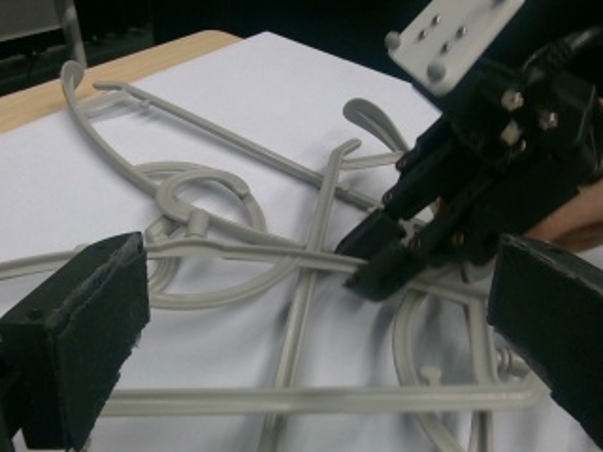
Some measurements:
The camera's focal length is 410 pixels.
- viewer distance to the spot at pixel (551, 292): 8 centimeters
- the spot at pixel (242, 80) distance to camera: 46 centimeters
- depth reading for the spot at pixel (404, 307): 24 centimeters
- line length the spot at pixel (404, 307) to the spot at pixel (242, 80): 33 centimeters
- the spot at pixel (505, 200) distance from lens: 17 centimeters
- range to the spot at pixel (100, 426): 18 centimeters
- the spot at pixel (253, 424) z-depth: 20 centimeters
